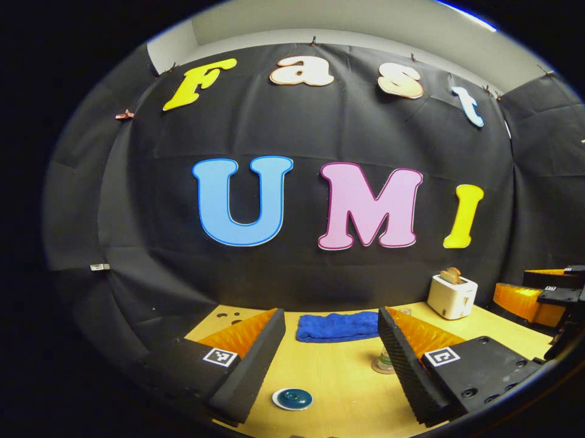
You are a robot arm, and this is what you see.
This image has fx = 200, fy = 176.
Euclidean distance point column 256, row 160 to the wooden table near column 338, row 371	0.737 m.
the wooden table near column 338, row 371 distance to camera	0.347 m.
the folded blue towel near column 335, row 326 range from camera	0.564 m.
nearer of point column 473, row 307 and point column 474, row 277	Point column 473, row 307.
